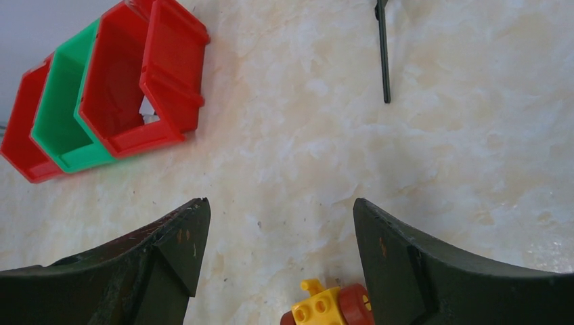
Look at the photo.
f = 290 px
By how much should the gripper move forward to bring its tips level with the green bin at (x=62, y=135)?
The green bin at (x=62, y=135) is 21.6 cm ahead.
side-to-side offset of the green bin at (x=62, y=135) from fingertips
Just about 31.3 cm left.
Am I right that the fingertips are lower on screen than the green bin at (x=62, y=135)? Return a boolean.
True.
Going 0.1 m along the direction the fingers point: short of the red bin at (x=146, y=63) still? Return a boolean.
true
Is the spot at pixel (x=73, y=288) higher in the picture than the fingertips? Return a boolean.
False.
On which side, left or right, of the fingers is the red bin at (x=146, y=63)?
Hmm, left.
